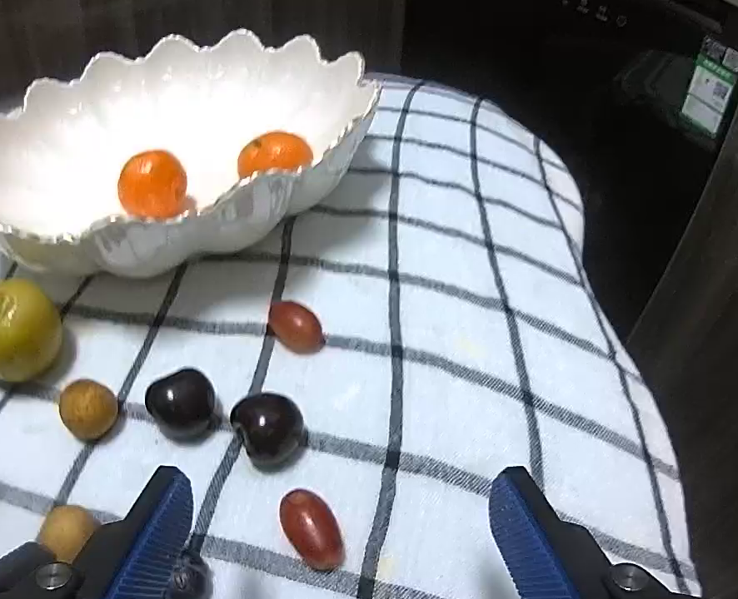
How far does the point at (282,418) sit from the point at (64,283)? Report lengths in meters. Digits only. 0.170
Distance, the point at (10,392) to the point at (480,256)? Report lengths in meters. Digits only. 0.256
What's the straight distance from the point at (635,182) over to the point at (283,35)? Report lengths in meters. Digits only. 0.595
